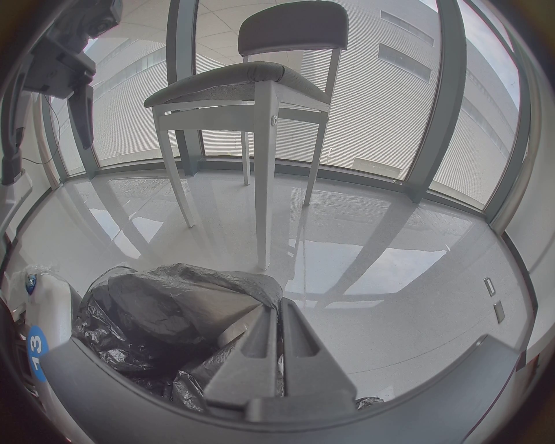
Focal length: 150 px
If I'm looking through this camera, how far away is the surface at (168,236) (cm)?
48.5
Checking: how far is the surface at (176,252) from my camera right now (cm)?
43.8
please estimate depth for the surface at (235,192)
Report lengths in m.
0.704
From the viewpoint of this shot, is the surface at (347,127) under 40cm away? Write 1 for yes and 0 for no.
0
